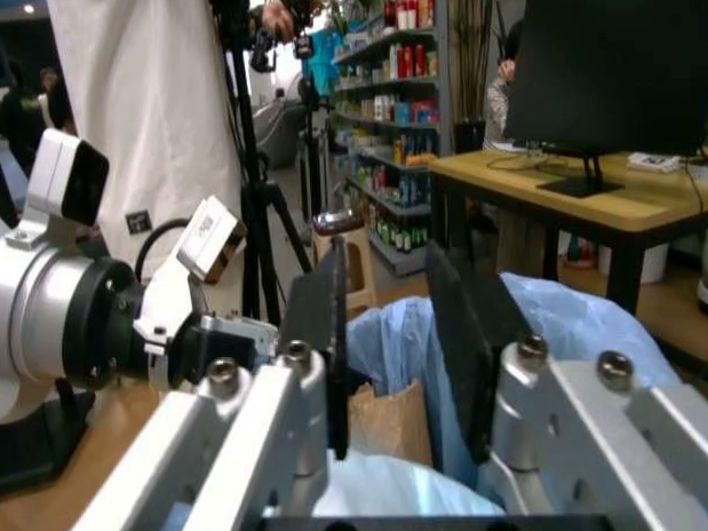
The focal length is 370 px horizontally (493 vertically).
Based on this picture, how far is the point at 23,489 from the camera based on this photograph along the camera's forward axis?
1.34 m

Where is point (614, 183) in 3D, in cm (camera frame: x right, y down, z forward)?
(80.3, -18.8, 114.4)

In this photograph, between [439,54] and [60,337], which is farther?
[439,54]

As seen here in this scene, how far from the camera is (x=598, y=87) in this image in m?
1.04

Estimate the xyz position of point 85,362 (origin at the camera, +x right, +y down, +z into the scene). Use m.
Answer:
(-0.168, 0.045, 0.228)

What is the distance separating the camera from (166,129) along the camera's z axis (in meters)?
0.63

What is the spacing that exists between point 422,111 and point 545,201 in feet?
5.74

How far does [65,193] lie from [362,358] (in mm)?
211

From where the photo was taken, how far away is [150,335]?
0.24 meters

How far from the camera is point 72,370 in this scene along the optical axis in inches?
9.11

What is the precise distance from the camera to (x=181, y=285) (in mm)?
248

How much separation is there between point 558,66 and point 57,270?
1.33 metres

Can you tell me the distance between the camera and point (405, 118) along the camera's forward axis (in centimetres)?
281.2

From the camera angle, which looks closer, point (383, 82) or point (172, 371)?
point (172, 371)

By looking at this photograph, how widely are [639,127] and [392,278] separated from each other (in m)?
1.89

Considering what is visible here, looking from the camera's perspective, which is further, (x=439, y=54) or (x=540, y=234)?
(x=439, y=54)

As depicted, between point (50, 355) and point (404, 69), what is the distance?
2.76 m

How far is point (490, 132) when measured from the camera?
84.01 inches

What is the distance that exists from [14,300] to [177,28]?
523 mm

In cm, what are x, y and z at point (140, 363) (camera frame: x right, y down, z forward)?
(-14.2, 4.9, 24.3)

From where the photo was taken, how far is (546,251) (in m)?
2.00

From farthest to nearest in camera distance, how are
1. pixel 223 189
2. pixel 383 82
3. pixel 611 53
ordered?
pixel 383 82, pixel 611 53, pixel 223 189

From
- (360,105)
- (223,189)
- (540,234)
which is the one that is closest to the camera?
(223,189)
